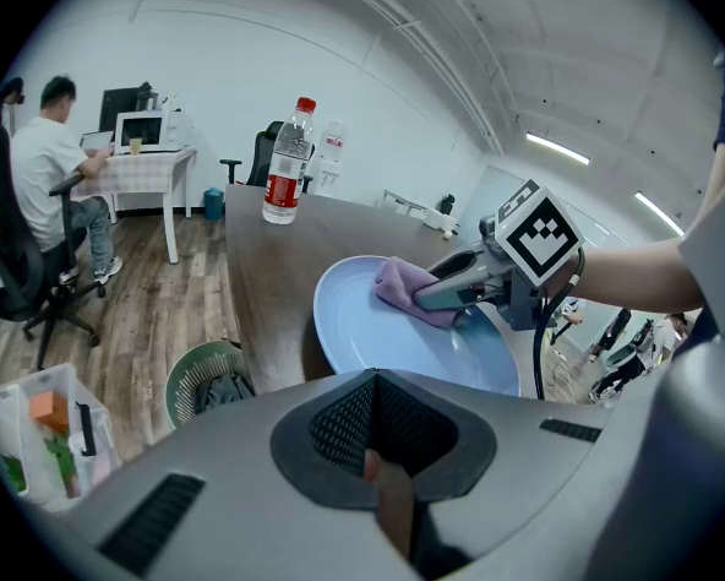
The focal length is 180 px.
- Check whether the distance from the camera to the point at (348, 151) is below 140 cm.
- No
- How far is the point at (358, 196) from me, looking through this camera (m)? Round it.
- 2.75 m
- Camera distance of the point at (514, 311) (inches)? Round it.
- 6 in
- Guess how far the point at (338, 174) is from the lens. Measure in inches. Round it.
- 89 in
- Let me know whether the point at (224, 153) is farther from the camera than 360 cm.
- No
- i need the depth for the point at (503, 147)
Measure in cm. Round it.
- 347 cm
